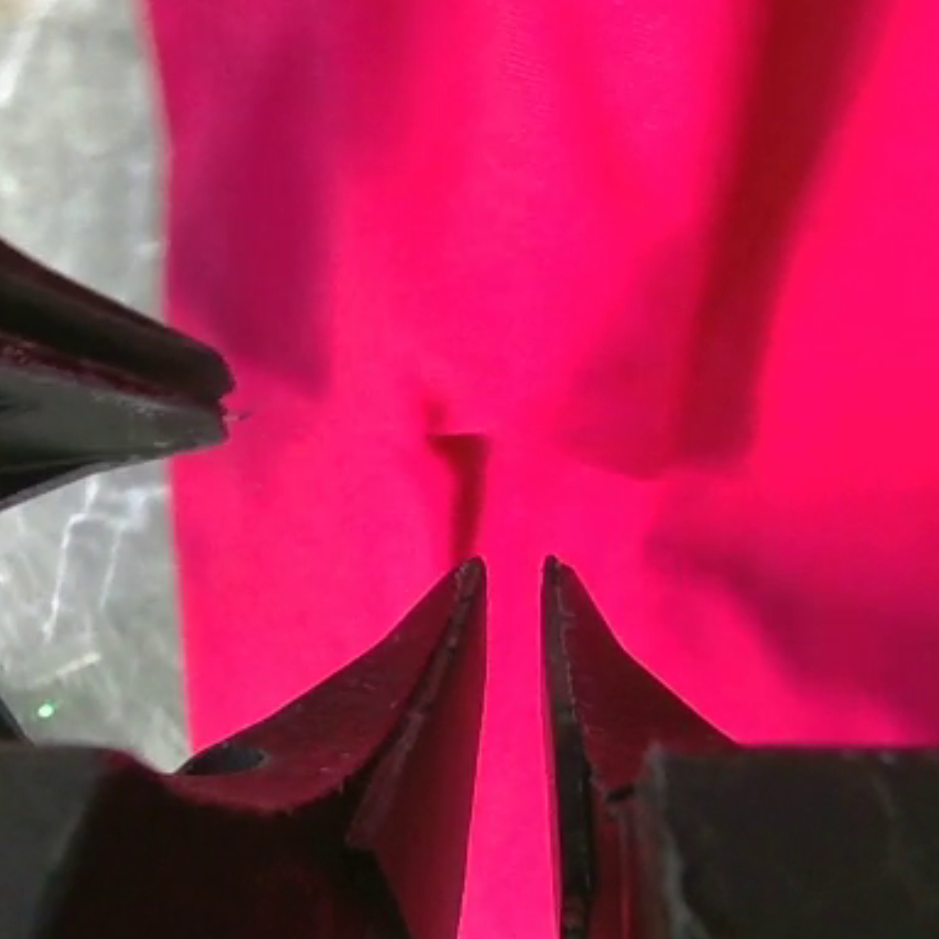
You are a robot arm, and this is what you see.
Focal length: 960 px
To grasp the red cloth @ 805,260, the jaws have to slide right.
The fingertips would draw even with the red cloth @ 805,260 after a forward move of 2.3 centimeters.
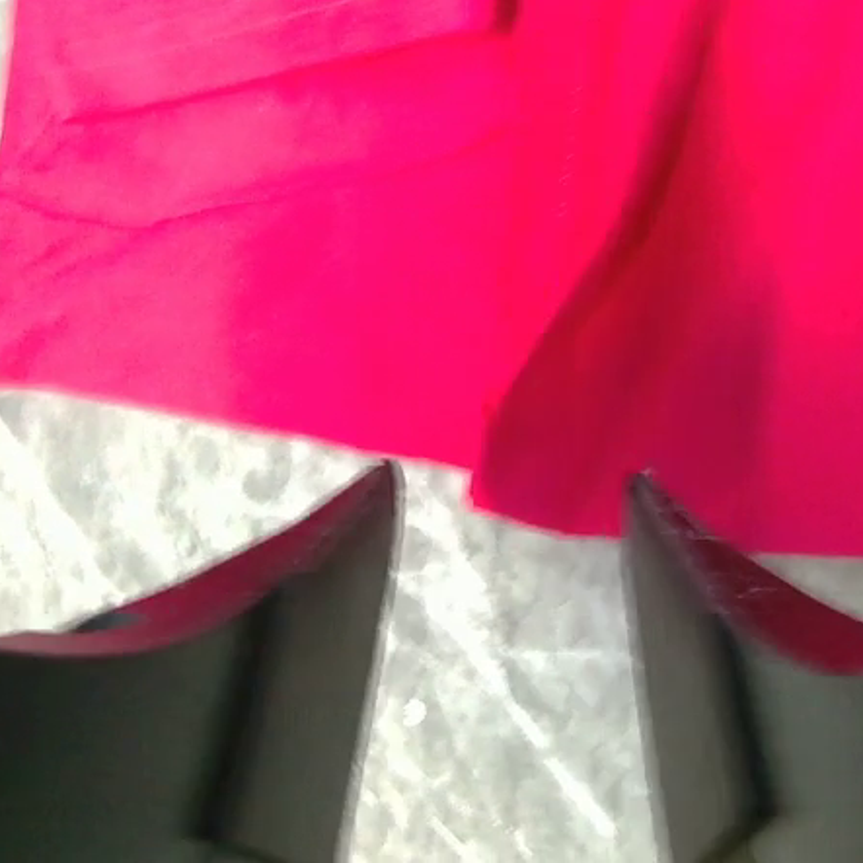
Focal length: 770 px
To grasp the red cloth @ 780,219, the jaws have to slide right.
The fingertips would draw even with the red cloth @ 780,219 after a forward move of 6.2 centimeters.
